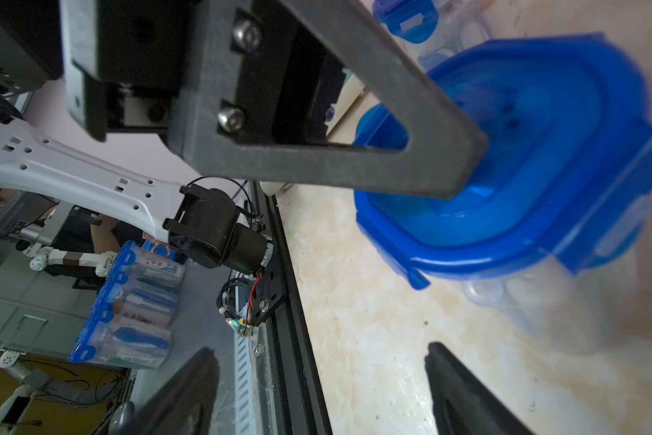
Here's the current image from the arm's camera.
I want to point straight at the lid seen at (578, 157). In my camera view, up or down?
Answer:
up
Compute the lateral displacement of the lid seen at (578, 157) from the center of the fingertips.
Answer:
right 6.3 cm
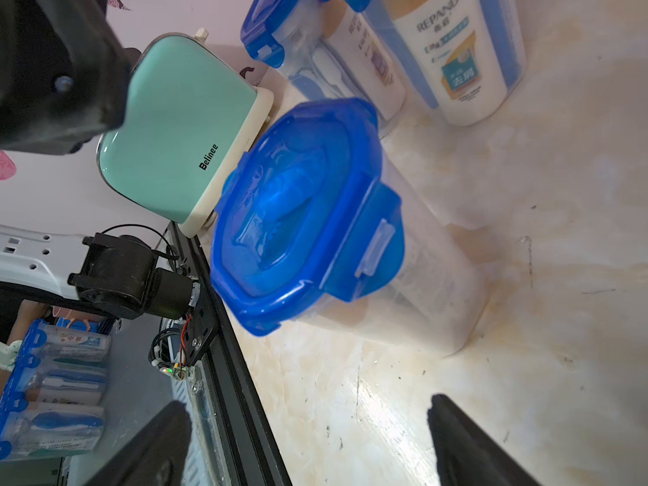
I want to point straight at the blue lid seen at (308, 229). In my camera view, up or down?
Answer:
up
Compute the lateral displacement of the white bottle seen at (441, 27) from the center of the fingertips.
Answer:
right 7.6 cm
